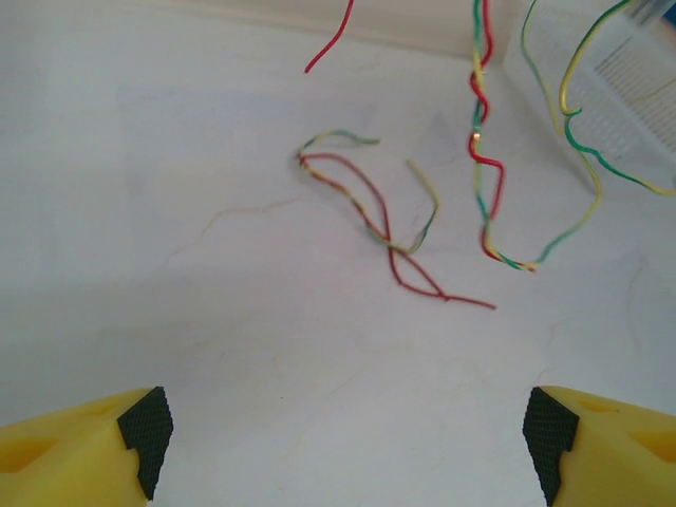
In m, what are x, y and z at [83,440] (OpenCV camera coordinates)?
(-0.042, 0.031, 0.068)

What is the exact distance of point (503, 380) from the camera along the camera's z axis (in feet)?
1.11

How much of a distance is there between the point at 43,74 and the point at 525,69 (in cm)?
59.8

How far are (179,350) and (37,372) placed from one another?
77 millimetres

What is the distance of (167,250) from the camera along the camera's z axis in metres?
0.30

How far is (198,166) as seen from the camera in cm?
35.7

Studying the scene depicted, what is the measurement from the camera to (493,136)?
545 millimetres

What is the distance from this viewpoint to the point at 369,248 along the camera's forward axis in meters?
0.37

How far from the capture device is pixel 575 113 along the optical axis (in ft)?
1.74

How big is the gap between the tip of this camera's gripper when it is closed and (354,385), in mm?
210

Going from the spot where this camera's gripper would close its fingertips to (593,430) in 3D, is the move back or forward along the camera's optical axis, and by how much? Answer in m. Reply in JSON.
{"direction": "back", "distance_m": 0.023}

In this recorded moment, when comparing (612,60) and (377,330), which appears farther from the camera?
(612,60)

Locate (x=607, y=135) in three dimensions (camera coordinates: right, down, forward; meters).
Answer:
(0.327, -0.143, 0.500)

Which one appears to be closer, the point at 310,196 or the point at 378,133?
the point at 310,196

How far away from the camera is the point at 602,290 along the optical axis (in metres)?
0.45

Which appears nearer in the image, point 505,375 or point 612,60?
point 505,375

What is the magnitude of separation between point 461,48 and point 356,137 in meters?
0.35

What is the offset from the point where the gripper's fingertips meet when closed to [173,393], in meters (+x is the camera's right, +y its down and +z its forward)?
(-0.103, 0.052, 0.160)

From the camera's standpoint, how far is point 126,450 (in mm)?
79

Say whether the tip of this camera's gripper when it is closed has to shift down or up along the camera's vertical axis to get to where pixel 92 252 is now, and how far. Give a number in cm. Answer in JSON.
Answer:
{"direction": "up", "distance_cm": 3.5}

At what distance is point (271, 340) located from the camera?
29.3cm

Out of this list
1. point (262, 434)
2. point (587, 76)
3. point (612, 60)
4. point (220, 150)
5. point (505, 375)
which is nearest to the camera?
point (262, 434)

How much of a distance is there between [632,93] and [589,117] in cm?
24.9

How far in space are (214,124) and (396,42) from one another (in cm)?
36.2

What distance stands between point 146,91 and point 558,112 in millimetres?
518

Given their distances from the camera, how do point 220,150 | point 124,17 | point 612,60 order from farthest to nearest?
point 612,60 → point 124,17 → point 220,150

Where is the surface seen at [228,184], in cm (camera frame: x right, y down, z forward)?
(-9.5, -5.9, 35.7)
